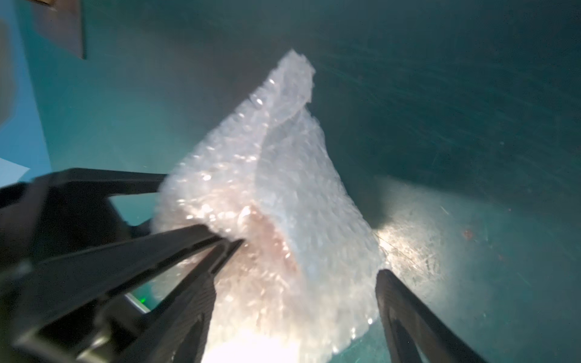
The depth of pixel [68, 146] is 360 millimeters.
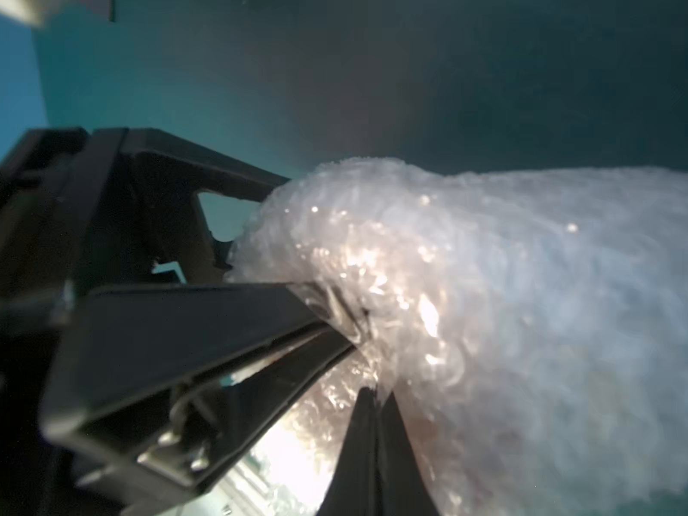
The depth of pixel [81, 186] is 76 millimeters.
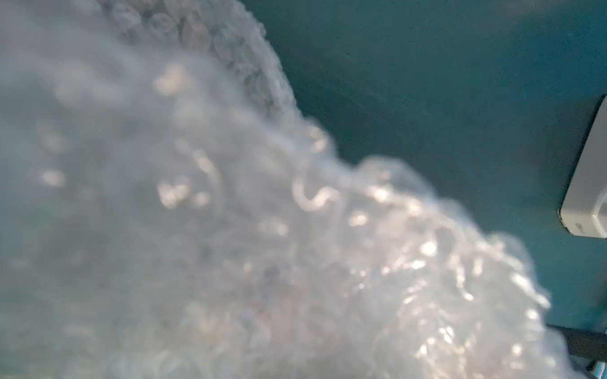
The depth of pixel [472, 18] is 163 millimeters.
